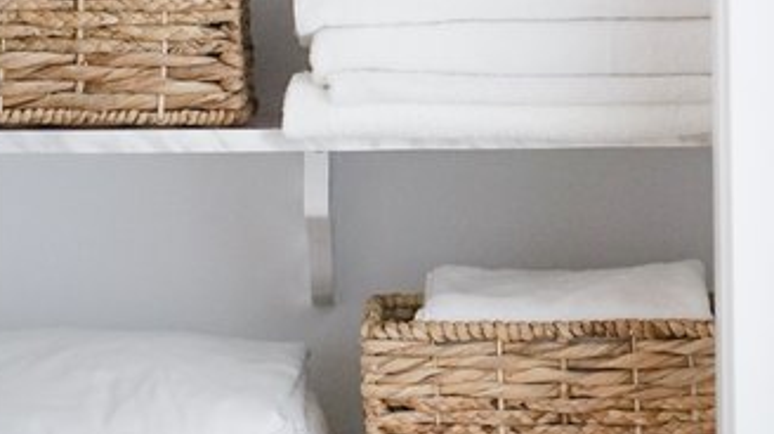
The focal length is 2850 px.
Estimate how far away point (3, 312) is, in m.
2.233
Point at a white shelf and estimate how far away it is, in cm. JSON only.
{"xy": [244, 142], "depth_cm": 198.3}
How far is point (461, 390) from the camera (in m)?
1.946
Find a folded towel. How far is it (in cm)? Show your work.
Location: (492, 123)
Opposite edges: (284, 119), (709, 128)
Apparent size = √((709 − 284)² + (128 − 119)²) = 425 px
Physical size ≈ 29.1 cm
Distance = focal length × physical size ÷ apparent size = 2850 × 29.1 ÷ 425 = 195.1 cm
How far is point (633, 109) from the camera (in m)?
1.939
